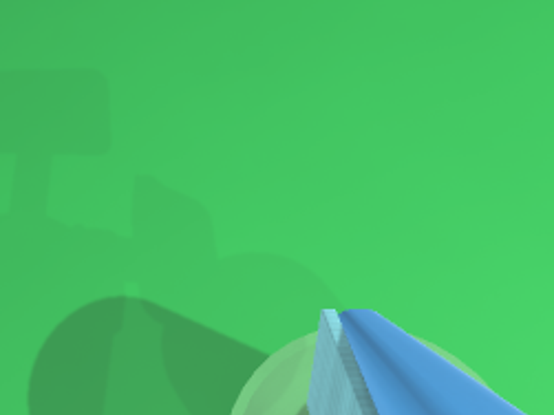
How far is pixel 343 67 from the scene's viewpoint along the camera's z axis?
1.132 ft

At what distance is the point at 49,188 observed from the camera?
33.6 centimetres

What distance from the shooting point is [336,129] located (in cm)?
32.8

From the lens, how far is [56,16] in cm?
40.0

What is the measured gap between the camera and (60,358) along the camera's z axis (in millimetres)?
291

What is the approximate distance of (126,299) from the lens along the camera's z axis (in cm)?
30.0

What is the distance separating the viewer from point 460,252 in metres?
0.292
